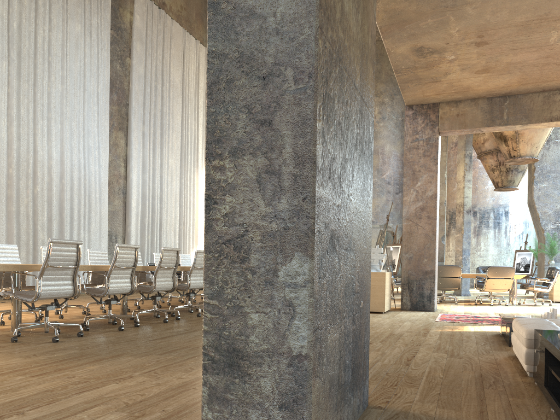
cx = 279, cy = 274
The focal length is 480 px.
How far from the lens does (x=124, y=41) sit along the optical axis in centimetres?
1356

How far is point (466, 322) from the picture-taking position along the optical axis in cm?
708

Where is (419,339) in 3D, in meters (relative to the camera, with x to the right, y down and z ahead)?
(1.54, 0.72, 5.33)

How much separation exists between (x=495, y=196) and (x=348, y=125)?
20948 mm

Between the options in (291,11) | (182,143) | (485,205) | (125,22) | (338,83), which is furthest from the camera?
(485,205)

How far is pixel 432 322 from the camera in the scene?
712 centimetres

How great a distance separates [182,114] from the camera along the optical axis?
16.1 meters

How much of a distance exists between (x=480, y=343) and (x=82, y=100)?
1101 cm

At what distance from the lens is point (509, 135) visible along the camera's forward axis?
12269mm

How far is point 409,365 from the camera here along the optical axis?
154 inches

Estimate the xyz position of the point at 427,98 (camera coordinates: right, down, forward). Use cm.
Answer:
(265, -317, 861)

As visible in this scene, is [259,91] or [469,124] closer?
[259,91]

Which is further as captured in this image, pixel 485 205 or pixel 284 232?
pixel 485 205

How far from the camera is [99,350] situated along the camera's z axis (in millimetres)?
4350

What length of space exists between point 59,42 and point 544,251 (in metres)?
13.5

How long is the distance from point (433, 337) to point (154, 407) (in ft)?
12.6

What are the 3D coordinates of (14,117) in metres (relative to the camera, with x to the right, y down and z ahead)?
(-5.55, -3.28, 10.05)

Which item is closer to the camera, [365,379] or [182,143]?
[365,379]

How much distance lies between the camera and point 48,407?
2.60 metres

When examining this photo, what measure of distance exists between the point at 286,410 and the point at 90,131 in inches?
481

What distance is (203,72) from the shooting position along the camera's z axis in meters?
17.3

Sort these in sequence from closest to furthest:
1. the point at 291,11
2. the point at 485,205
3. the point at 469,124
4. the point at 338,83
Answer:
1. the point at 291,11
2. the point at 338,83
3. the point at 469,124
4. the point at 485,205

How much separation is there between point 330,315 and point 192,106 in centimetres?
1622
